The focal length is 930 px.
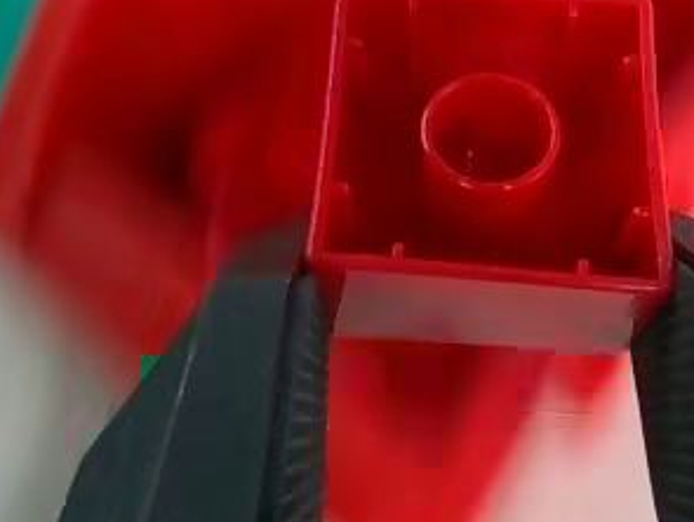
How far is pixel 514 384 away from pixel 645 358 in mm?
46

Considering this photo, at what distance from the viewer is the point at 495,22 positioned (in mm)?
93

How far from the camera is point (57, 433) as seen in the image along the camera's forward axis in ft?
0.647

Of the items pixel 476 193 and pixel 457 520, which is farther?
pixel 457 520

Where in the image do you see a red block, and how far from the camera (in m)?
[488,161], 0.098 m

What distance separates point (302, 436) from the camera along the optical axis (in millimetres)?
71

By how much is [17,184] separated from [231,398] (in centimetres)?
12.7

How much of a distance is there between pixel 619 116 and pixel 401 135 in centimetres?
2.3

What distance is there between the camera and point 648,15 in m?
0.089

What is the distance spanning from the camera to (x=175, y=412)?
2.66 inches

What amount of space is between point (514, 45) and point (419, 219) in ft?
0.067

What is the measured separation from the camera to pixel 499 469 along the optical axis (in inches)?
5.20

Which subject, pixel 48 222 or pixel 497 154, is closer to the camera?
pixel 497 154

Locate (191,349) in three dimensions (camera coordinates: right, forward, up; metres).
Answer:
(-0.011, 0.072, -0.006)

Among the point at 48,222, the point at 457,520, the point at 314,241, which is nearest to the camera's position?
the point at 314,241

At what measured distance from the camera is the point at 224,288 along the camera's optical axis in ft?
0.260

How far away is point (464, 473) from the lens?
0.424ft

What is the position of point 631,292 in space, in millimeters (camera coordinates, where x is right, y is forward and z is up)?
(25, 80, -3)
